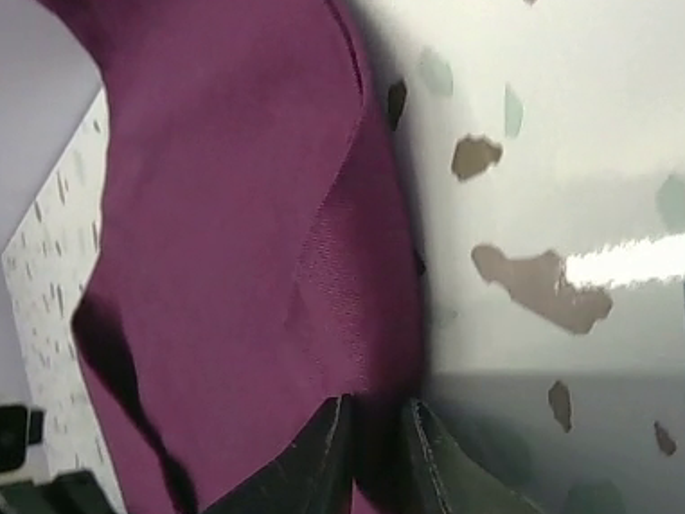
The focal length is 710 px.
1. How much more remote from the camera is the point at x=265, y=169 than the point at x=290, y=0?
about 0.026 metres
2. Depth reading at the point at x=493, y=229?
about 0.127 metres
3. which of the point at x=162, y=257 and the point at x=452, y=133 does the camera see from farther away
the point at x=162, y=257
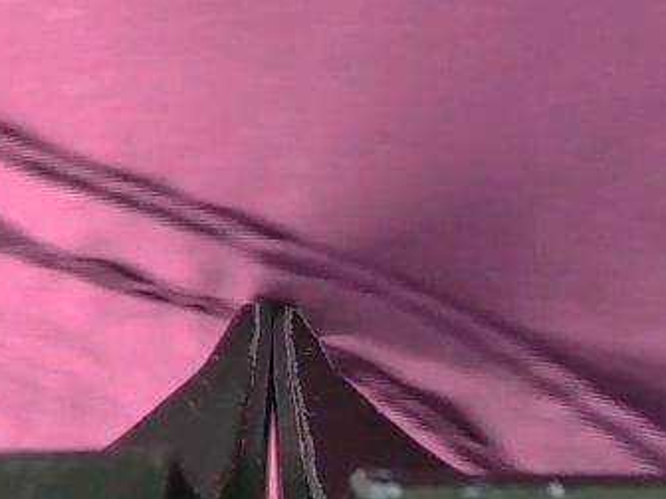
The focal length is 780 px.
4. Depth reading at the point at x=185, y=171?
about 0.128 metres
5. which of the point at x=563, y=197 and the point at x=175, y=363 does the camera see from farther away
the point at x=175, y=363
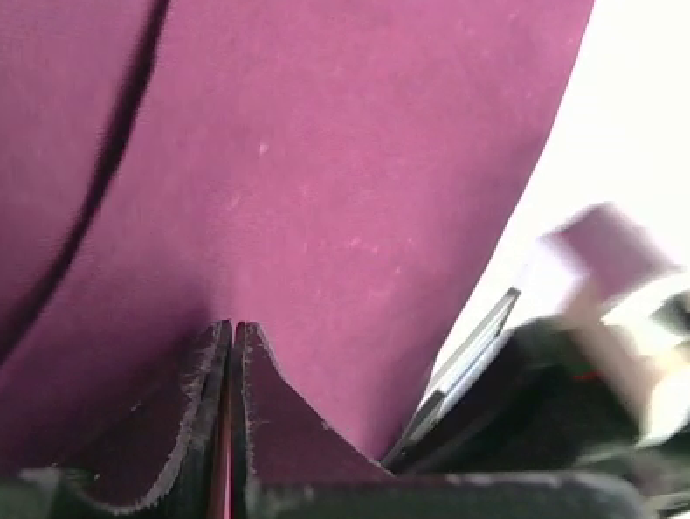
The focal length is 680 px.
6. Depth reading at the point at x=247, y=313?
about 0.161 metres
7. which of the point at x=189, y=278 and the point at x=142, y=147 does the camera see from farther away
the point at x=189, y=278
